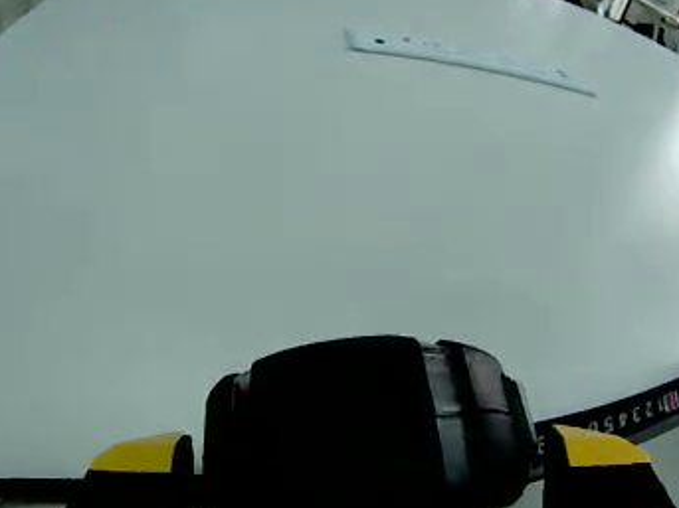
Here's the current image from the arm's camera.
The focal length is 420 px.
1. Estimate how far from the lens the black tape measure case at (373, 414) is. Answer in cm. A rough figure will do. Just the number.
7
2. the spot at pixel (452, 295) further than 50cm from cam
No
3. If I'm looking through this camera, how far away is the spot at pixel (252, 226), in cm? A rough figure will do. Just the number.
21
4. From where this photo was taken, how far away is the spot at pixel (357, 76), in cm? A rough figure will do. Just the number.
32
